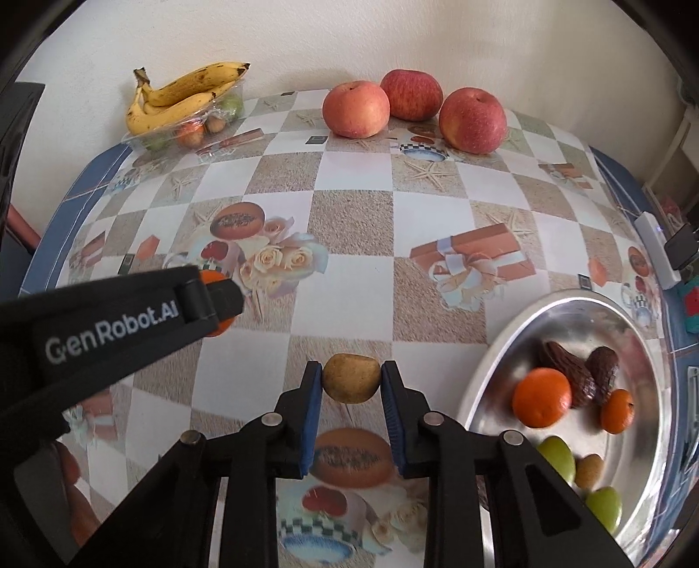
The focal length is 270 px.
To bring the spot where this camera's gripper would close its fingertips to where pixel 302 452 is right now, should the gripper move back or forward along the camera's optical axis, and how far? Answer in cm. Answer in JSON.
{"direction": "back", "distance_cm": 6.1}

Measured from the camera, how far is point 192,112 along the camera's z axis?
239mm

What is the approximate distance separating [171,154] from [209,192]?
0.547ft

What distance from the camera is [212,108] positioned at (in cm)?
24.7

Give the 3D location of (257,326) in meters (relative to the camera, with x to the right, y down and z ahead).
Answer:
(-0.064, 0.019, 0.182)

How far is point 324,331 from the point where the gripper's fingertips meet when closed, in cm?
5.4

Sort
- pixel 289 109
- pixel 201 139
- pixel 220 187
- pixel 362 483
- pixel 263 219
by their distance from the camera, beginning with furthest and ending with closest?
pixel 289 109, pixel 201 139, pixel 220 187, pixel 263 219, pixel 362 483

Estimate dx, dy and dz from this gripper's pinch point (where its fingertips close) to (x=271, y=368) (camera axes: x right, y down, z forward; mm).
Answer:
(-52, 9, 40)

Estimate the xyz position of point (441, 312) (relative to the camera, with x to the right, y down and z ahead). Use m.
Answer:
(0.064, 0.008, 0.179)

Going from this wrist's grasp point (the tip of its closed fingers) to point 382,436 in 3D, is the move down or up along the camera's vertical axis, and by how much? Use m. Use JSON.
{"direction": "down", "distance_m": 0.047}

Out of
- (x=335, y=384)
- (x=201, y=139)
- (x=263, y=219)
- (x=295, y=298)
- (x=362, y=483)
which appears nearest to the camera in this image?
(x=335, y=384)

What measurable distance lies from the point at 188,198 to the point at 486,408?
0.33 meters

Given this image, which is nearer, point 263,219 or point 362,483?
point 362,483

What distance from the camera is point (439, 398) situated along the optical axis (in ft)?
0.51

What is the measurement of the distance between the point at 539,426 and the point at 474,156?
27.0 centimetres

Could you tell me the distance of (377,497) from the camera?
132 mm

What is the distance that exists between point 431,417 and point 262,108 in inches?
17.48

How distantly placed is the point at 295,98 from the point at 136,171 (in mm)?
278

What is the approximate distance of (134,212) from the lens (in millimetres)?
241

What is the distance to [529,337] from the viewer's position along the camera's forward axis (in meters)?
0.15

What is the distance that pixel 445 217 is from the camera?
204mm

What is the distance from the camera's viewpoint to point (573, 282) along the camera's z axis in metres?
0.18

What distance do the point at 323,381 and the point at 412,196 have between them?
173 mm

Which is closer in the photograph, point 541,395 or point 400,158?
point 541,395

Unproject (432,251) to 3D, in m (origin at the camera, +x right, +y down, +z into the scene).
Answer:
(0.064, -0.037, 0.195)

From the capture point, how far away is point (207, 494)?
2.08 inches
